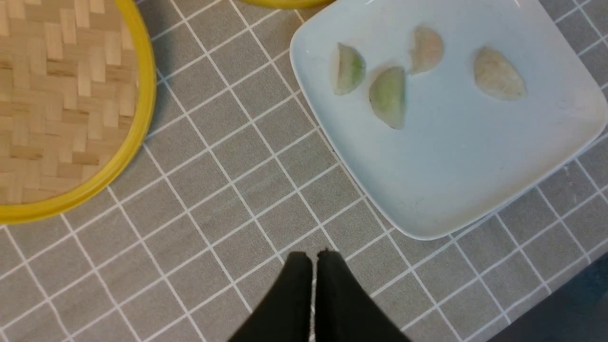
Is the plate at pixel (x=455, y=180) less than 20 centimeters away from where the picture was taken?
no
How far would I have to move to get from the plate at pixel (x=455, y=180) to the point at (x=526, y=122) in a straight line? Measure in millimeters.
89
